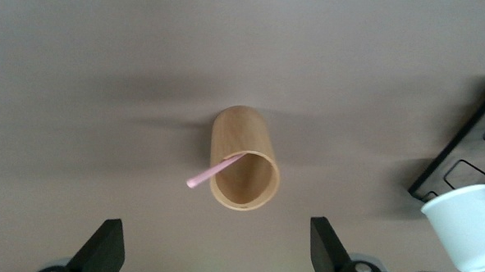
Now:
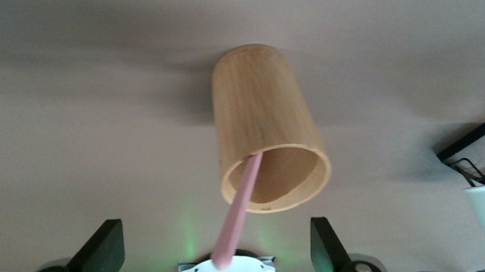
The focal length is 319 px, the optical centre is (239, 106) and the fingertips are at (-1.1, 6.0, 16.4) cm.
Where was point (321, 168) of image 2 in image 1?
[274, 172]
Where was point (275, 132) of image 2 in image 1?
[239, 146]
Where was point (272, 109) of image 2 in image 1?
[239, 136]
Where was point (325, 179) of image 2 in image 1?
[276, 178]
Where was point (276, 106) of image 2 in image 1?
[242, 134]
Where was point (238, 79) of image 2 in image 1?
[223, 124]
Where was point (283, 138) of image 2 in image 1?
[243, 148]
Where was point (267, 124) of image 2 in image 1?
[235, 143]
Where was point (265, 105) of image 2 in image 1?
[236, 134]
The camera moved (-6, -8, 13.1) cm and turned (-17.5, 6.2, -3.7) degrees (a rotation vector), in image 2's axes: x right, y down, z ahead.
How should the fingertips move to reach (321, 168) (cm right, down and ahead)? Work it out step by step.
Match in image 1: (274, 172)
Lens distortion: small
Without the rotation = (274, 172) rotated by (17.5, -6.2, 3.7) degrees = (238, 74)
Disparity in y = 74 - 168 = -94 px
Pixels from centre = 74 - 106 = -32 px
Depth = (focal length * move down - pixels from centre * move ahead) / disparity = (319 * (-8) - (-32) * 13.1) / (-94) = (-2552 - (-419.2)) / (-94) = -2132.8 / (-94) = 22.7 cm
Right of the camera = (x - centre x) * depth / focal length = (321 - 239) * 22.7 / 319 = 5.8 cm
Down from the camera = (y - centre y) * depth / focal length = (168 - 106) * 22.7 / 319 = 4.4 cm
From the fingertips = (right, down, depth) - fingertips = (5.8, 4.4, 22.7) - (-1.1, 6.0, 16.4) = (6.9, -1.6, 6.3) cm
Between the fingers? no
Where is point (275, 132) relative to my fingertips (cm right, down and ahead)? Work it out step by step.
Match in image 1: (239, 146)
Lens distortion: small
Without the rotation = (239, 146) rotated by (17.5, -6.2, 3.7) degrees = (205, 46)
Disparity in y = 46 - 132 = -86 px
Pixels from centre = 46 - 106 = -60 px
Depth = (focal length * move down - pixels from centre * move ahead) / disparity = (319 * (-8) - (-60) * 13.1) / (-86) = (-2552 - (-786)) / (-86) = -1766 / (-86) = 20.5 cm
Right of the camera = (x - centre x) * depth / focal length = (275 - 239) * 20.5 / 319 = 2.3 cm
Down from the camera = (y - centre y) * depth / focal length = (132 - 106) * 20.5 / 319 = 1.7 cm
From the fingertips = (right, down, depth) - fingertips = (2.3, 1.7, 20.5) - (-1.1, 6.0, 16.4) = (3.4, -4.3, 4.1) cm
Between the fingers? no
